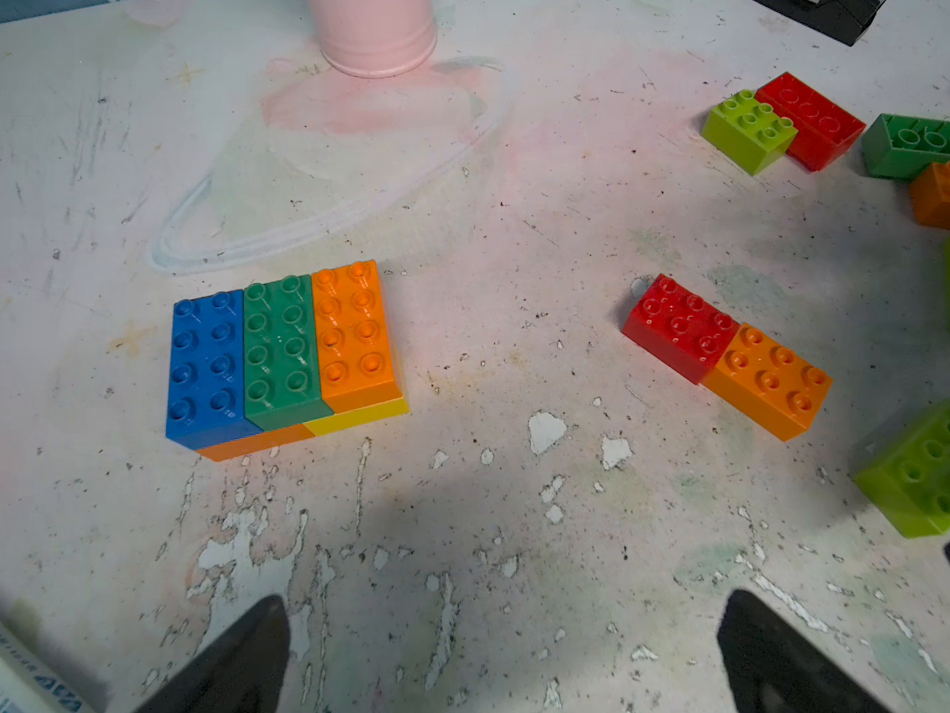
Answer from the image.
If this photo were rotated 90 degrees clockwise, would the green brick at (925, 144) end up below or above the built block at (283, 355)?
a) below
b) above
a

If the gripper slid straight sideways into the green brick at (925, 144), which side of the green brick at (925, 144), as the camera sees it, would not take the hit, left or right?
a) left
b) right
b

